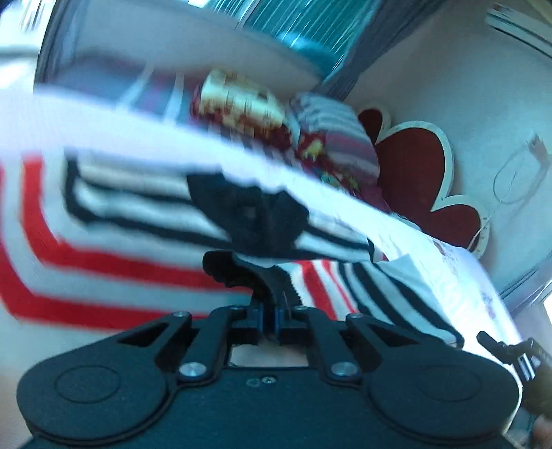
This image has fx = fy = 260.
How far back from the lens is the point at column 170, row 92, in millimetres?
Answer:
I'd say 1069 mm.
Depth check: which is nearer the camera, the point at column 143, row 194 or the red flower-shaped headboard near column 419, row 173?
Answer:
That would be the point at column 143, row 194.
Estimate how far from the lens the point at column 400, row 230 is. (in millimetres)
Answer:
522 mm or so.
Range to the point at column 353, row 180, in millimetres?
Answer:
That's 1340 mm.
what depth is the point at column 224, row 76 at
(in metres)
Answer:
1.231 m from the camera.
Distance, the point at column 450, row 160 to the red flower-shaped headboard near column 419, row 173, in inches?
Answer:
Roughly 8.7 in.
